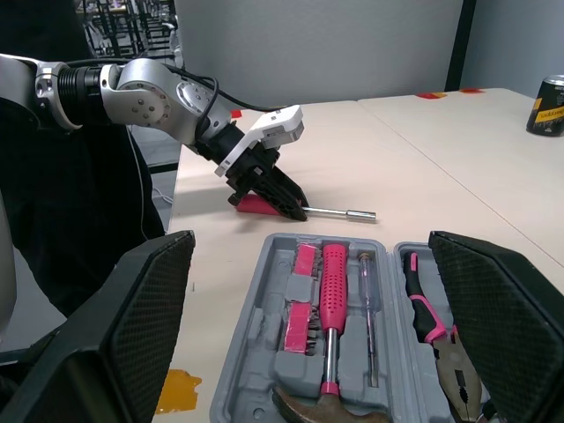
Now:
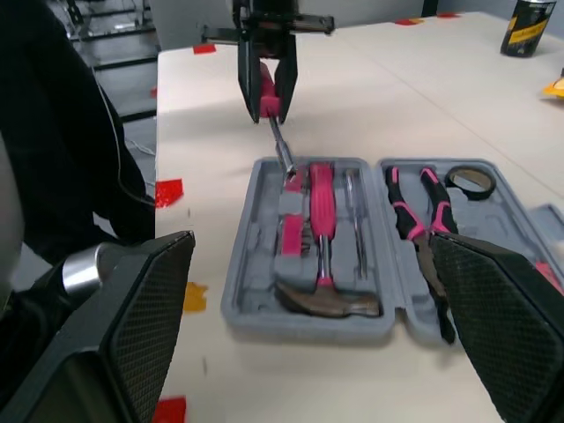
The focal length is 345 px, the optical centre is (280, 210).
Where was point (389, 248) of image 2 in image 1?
[405, 353]
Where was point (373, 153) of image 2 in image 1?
[390, 235]
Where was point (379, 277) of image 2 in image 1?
[391, 388]
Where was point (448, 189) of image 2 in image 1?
hidden
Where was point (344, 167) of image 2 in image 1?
[359, 250]
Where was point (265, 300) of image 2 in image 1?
[262, 403]
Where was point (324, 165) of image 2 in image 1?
[338, 245]
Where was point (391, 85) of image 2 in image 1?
[413, 160]
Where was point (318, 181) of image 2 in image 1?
[331, 263]
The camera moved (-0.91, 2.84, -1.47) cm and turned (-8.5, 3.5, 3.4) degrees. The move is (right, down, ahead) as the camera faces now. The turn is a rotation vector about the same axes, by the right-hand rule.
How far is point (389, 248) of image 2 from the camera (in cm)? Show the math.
Same point in image 1: (405, 353)
Lens distortion: small
With the camera's turn undone = (405, 353) rotated by (8.5, -3.5, -3.4) degrees = (383, 288)
Parallax in y = 288 - 248 = 40 px
Pixels from centre = 288 - 210 = 78 px
Depth = (focal length * move down - pixels from centre * move ahead) / parallax = (345 * 2.84 - 78 * (-1.47)) / 40 = (979.8 - (-114.66)) / 40 = 1094.46 / 40 = 27.4 cm
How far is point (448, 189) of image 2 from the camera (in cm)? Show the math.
Same point in image 1: hidden, so can't triangulate
Estimated depth ~ 32.4 cm
